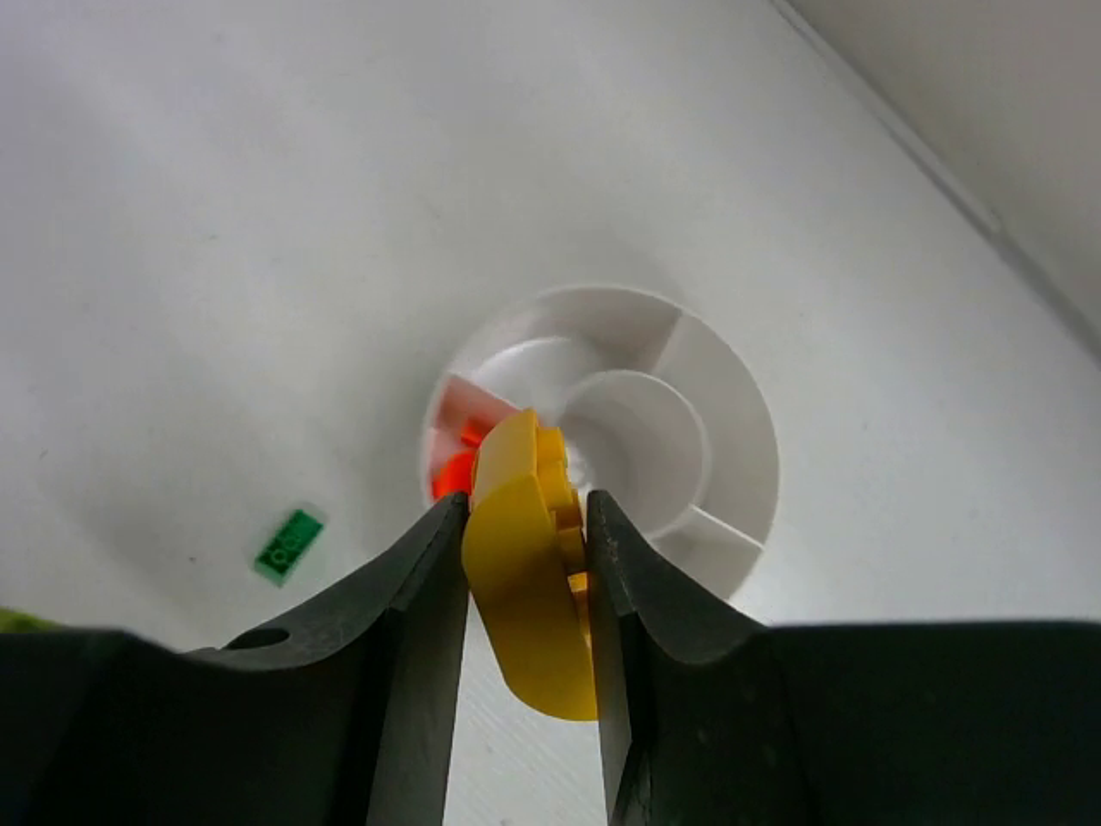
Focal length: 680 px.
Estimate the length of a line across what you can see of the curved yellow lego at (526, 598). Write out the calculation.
Actual span: about 6.4 cm
Edges: (512, 414), (535, 709)
Span in pixels = sqrt((535 - 512)^2 + (709 - 414)^2) = 296 px
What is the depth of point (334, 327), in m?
0.353
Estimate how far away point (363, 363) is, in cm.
35.2
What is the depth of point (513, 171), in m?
0.387
